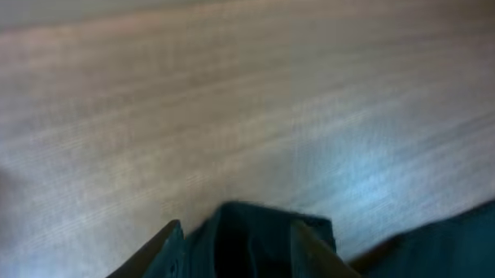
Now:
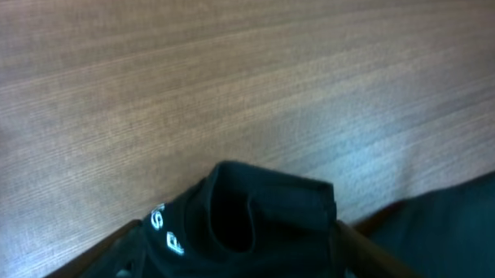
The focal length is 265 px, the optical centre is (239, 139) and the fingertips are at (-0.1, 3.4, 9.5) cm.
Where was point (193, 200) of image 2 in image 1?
[198, 243]
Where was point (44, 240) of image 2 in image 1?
out of view
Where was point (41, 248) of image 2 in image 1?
out of view
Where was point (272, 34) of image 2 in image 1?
[268, 78]
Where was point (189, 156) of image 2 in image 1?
[194, 196]
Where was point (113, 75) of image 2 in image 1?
[123, 122]
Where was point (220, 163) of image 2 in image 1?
[223, 203]
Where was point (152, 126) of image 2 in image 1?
[158, 168]
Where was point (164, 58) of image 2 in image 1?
[170, 105]
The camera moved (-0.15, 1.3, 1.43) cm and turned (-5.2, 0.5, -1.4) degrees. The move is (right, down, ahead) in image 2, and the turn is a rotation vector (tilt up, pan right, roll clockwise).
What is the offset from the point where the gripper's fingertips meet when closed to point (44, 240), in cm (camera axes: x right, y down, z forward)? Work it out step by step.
Match in image 1: out of view, so can't triangulate
Depth by eye: about 16.2 cm
Right of the camera: about -12.1 cm
Down from the camera: about 6.2 cm
Offset = (right, down, depth) - fingertips = (-12.1, 6.2, 16.2) - (-0.1, 3.4, 9.5) = (-12.0, 2.8, 6.7) cm
Between the fingers? no
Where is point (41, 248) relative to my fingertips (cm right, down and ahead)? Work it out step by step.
Match in image 1: out of view, so can't triangulate
Depth by eye: about 16.1 cm
Right of the camera: about -12.2 cm
Down from the camera: about 6.7 cm
Offset = (right, down, depth) - fingertips = (-12.2, 6.7, 16.1) - (-0.1, 3.4, 9.5) = (-12.1, 3.3, 6.6) cm
Between the fingers? no
